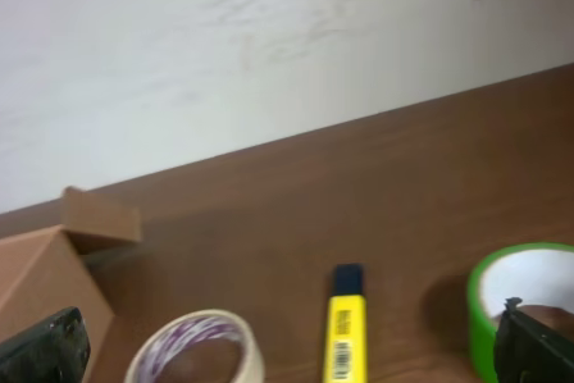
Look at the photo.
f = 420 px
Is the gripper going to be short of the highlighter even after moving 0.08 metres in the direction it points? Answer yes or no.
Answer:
yes
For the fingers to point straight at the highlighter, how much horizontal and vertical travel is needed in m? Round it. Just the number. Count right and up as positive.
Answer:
[0.03, -0.14]
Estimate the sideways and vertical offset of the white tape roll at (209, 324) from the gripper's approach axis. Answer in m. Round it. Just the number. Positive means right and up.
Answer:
[-0.06, -0.16]
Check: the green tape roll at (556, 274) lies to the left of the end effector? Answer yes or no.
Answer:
no
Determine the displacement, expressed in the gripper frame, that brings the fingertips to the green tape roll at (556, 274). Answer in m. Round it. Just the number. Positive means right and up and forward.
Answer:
[0.16, -0.09, 0.14]
